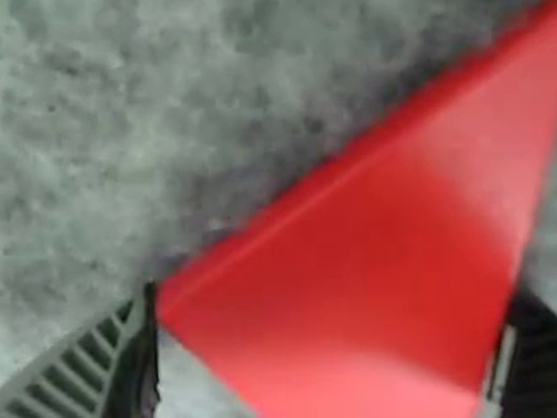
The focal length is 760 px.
What's the length of the vector from the red triangle at (387,300) to the spot at pixel (362,341)? I need it in mm. ~8 millimeters
What's the length of the vector from the spot at pixel (527,85) to the spot at pixel (470,176)? I need it in mm. ~14 millimeters
What's the length of the vector from the spot at pixel (330,21) to the spot at pixel (199,290)? I need it in mm. ~43 millimeters
What's the length of the vector from the spot at pixel (118,353) to the spot at pixel (86,393)? I need it in mm. ~9 millimeters
For this image, determine the depth of the red triangle at (387,300). I need it in mm. ~114 millimeters
depth from camera for the spot at pixel (86,393)
I need it in mm. ~97 millimeters
Where along the depth axis is the spot at pixel (470,176), counting from the camera? I need it in mm. ~105 millimeters
